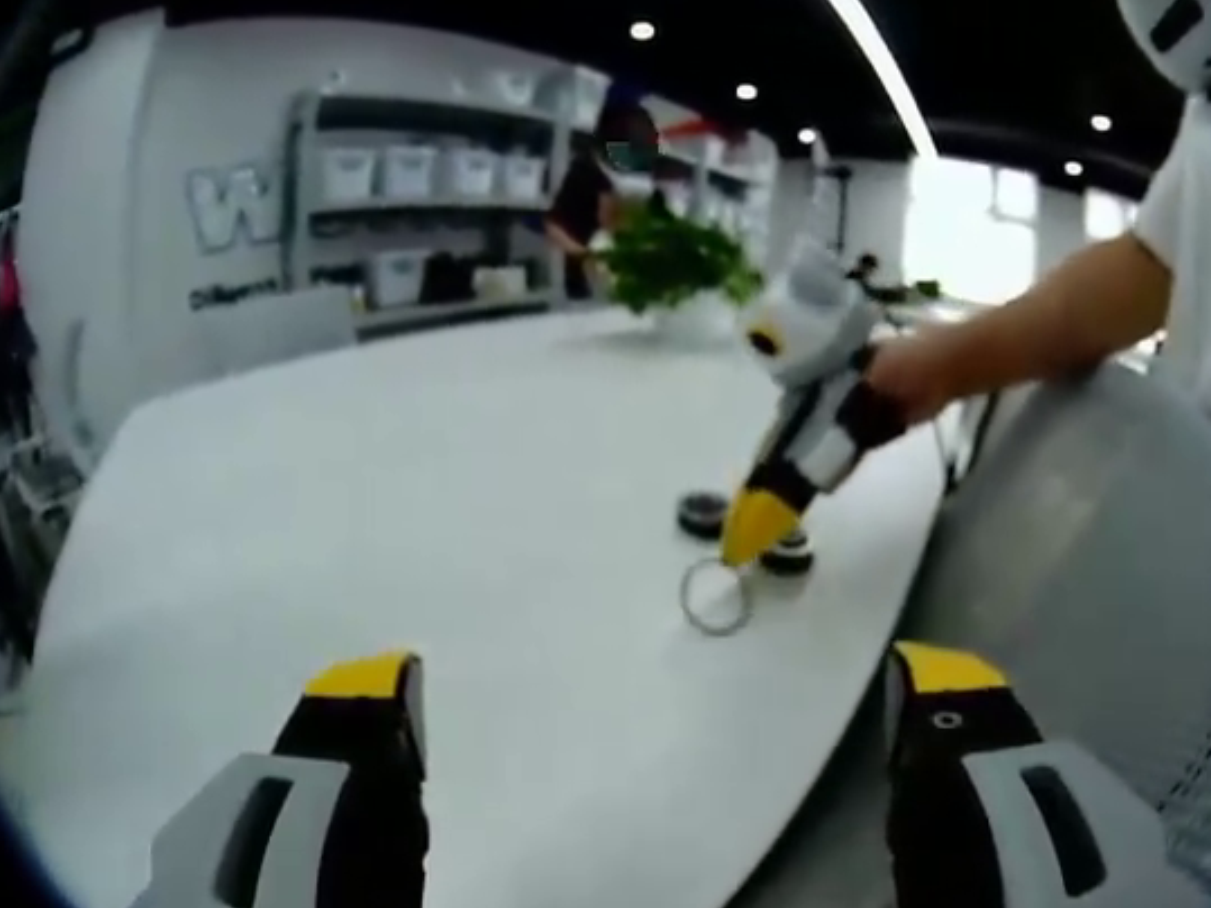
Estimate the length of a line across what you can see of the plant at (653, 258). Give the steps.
Real span ~ 28.8 cm
Edge pixels: (605, 263), (742, 251)
Span in pixels = sqrt((742 - 605)**2 + (263 - 251)**2) = 138 px
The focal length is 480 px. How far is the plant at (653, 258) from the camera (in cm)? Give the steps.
Depth = focal length * real span / span in pixels = 480 * 28.8 / 138 = 100.2 cm
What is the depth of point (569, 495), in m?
0.40
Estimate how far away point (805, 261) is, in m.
0.25
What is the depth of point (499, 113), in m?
2.05
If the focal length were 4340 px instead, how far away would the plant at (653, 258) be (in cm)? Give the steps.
Depth = focal length * real span / span in pixels = 4340 * 28.8 / 138 = 905.7 cm
